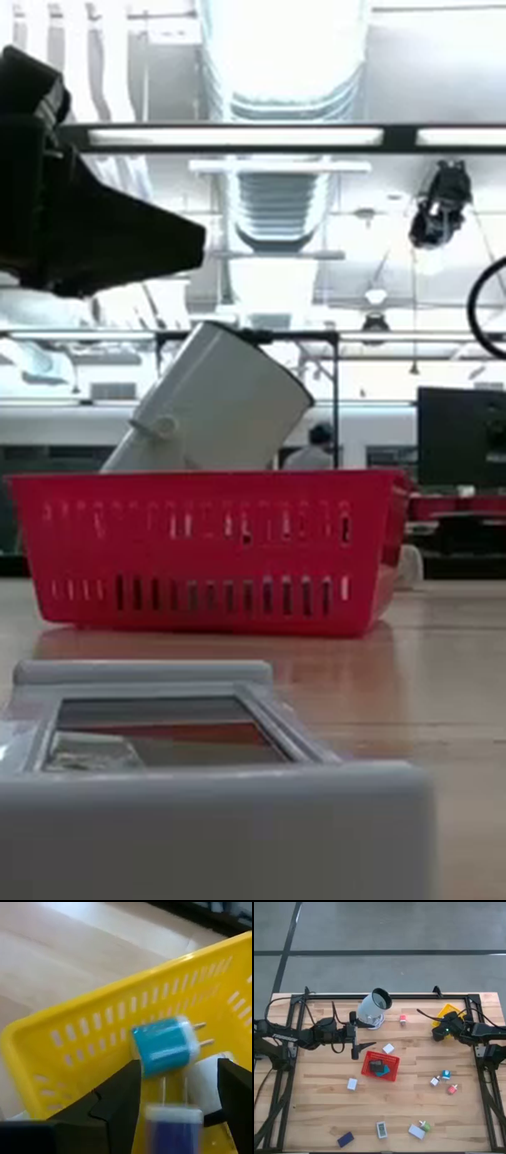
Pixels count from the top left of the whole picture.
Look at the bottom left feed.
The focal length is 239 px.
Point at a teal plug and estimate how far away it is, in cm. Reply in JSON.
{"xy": [163, 1049], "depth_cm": 13.2}
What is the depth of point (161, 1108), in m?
0.122
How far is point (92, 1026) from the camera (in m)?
0.120
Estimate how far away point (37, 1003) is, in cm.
16.5
